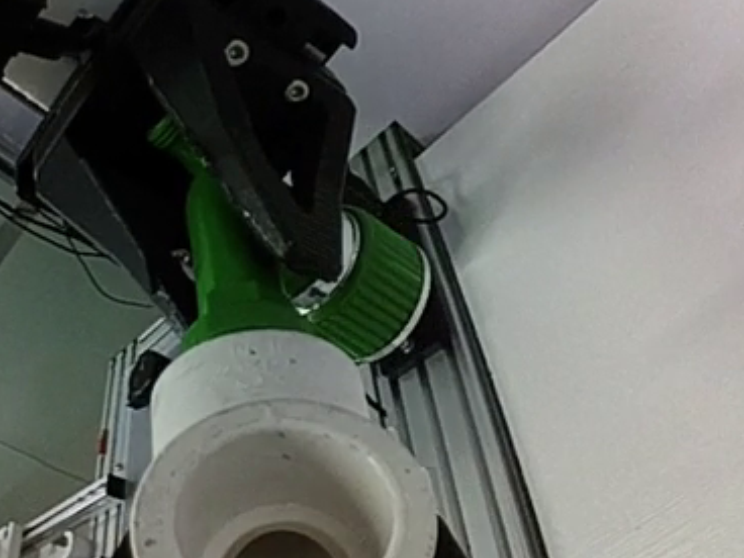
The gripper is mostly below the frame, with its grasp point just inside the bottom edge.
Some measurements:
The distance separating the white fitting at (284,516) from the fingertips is 12 mm.
